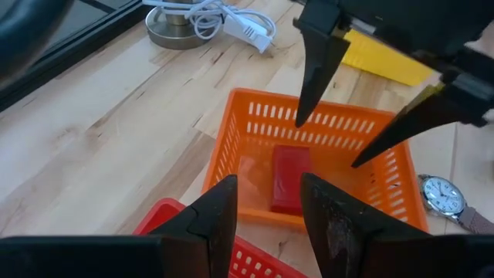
If the photo is rotated 90 degrees clockwise, which ends up farther right: the red block at (290,157) or the watch at (444,201)? Answer in JSON.

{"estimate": "the red block"}

Compared with the watch at (444,201), which side edge of the frame is the red block at (290,157) closer to, left or right? Answer in JSON.

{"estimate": "left"}

If the watch at (444,201) tows the red block at (290,157) behind it, which way is the pair heading in the image, left or right? Answer in JSON.

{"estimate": "right"}

Suppose the gripper picks items starting from the bottom of the frame and working up. Which of the brown strap at (474,222) or the red block at (290,157) does it pick first? Answer in JSON.

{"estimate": "the brown strap"}

